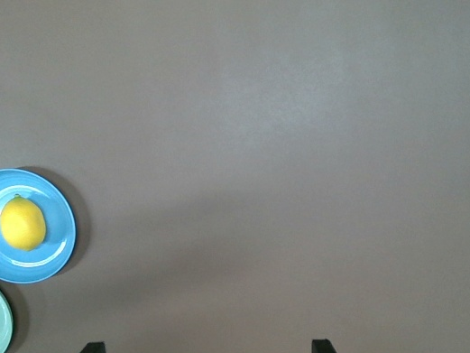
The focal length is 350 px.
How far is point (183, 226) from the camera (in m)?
0.607
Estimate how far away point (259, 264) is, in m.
0.620
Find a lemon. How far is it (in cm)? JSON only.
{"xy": [23, 227], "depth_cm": 54.5}
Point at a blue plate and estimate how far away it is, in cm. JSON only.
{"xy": [13, 265], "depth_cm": 60.4}
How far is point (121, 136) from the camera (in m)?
0.579
